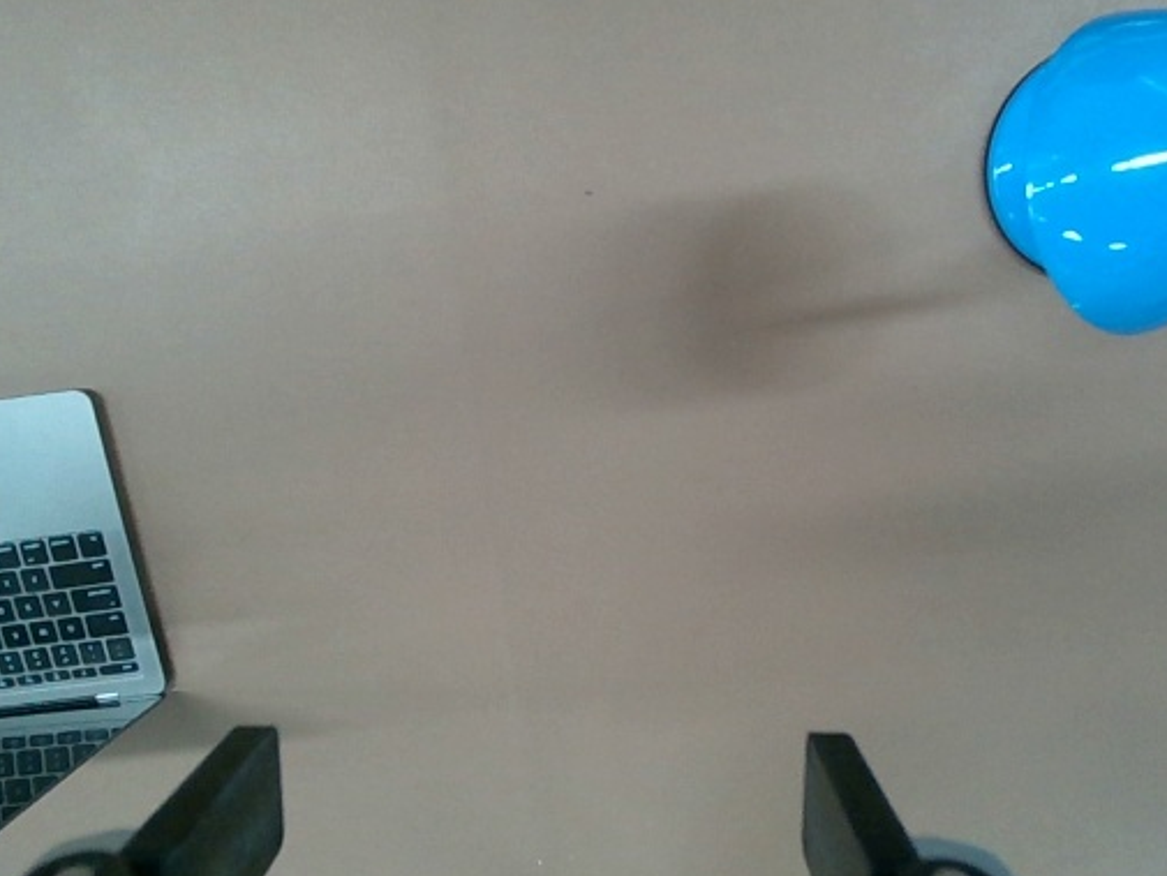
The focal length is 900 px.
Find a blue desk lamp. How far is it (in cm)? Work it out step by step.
Pixel: (1165, 156)
Edge pixels: (1164, 12), (1164, 324)
Apparent size = 324 − 12 = 312 px
Real size ≈ 11.0 cm
Depth = focal length × real size / apparent size = 900 × 11.0 / 312 = 31.7 cm
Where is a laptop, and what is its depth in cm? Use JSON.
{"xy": [10, 636], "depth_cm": 59.0}
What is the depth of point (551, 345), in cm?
56.4
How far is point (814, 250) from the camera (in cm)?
55.5
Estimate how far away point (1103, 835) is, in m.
0.640
